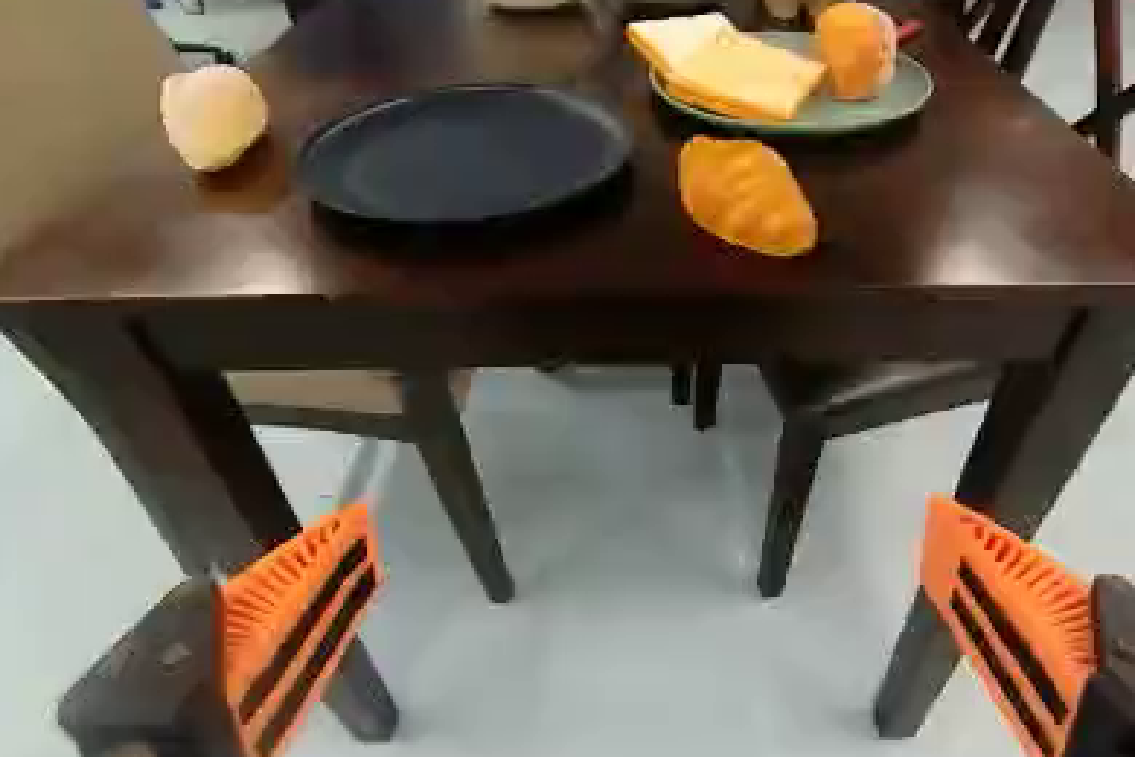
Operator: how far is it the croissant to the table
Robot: Close to 19.6cm.
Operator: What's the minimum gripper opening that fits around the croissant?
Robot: roughly 8.9cm
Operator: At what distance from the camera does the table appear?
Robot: Somewhere near 47.2cm.
